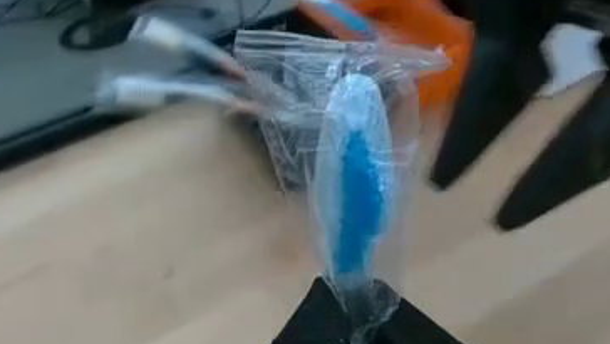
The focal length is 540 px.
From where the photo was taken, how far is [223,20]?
2.24m

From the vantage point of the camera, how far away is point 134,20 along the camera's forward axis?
2.28 meters

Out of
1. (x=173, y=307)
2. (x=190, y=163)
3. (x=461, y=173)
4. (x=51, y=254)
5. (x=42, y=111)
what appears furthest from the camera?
(x=42, y=111)

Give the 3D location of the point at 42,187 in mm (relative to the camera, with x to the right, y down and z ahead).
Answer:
(-203, 12, 417)

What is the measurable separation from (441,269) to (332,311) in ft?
0.86

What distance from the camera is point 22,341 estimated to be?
32.2 cm

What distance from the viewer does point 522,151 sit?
40.1 centimetres

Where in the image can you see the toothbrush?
[347,183]

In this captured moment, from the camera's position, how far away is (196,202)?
39.2cm

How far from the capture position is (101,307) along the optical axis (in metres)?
0.34

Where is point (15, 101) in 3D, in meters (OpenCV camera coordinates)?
(-1.055, -0.255, 1.982)

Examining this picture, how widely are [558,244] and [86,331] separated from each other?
0.30m

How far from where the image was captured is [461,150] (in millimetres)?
197

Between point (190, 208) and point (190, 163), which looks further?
point (190, 163)

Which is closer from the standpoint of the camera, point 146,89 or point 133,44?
point 146,89

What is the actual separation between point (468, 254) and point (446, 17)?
22.8cm

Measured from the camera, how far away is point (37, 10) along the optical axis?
2457mm

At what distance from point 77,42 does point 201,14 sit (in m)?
0.51
